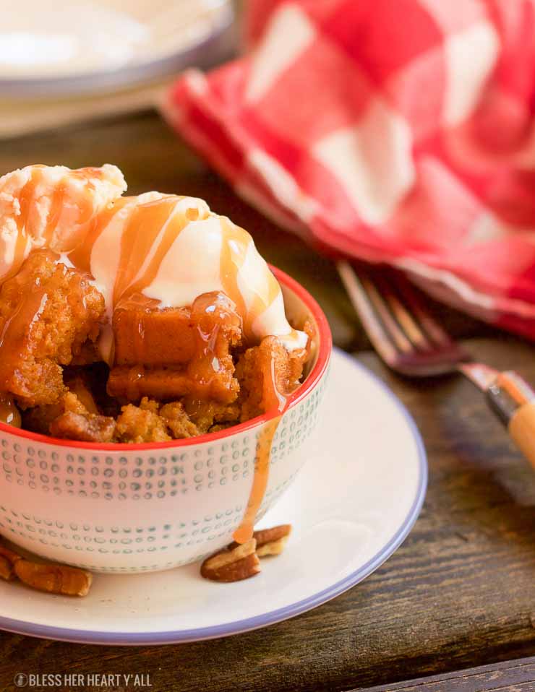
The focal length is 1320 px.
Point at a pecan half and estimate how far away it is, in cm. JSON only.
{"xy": [54, 578], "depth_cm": 44.3}
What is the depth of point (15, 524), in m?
0.442
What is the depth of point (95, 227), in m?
0.450
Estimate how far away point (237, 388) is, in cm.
43.9
